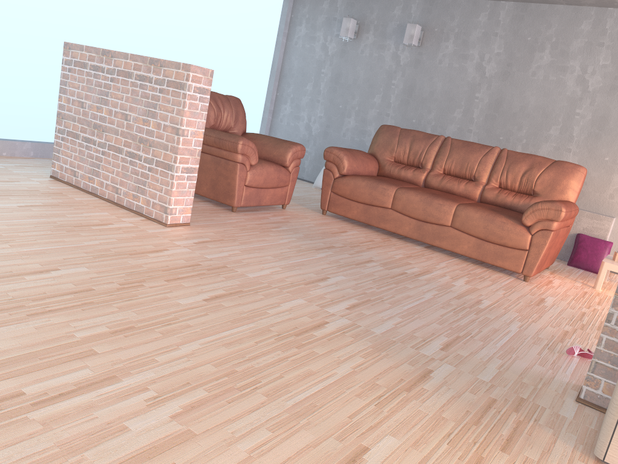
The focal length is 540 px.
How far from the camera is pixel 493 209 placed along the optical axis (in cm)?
440

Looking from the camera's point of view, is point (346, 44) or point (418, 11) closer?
point (418, 11)

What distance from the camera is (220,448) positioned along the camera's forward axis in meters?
1.46

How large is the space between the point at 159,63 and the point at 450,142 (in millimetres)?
2920

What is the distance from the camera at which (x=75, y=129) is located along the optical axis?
406 centimetres

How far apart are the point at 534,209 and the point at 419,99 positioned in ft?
8.89

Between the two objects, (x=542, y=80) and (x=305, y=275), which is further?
(x=542, y=80)

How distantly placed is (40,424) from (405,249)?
11.0 ft

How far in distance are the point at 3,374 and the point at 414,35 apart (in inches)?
224

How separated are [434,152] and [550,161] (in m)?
1.04

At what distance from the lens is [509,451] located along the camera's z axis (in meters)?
1.74

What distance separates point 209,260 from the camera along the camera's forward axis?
120 inches

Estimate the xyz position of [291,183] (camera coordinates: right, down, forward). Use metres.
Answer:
(-0.16, -0.45, 4.95)

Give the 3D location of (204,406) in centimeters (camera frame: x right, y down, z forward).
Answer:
(-32, 53, 163)

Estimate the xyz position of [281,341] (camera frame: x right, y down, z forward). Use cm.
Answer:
(-11, 45, 220)

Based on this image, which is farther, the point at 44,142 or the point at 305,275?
the point at 44,142

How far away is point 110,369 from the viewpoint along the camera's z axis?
1.73 m

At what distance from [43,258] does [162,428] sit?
4.69 ft

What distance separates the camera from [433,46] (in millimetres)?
6200

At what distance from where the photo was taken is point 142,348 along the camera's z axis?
6.24ft

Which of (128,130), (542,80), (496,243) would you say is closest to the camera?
(128,130)

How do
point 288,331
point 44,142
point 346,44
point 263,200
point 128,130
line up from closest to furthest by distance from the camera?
1. point 288,331
2. point 128,130
3. point 263,200
4. point 44,142
5. point 346,44

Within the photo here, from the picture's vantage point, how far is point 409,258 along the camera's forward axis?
4122mm
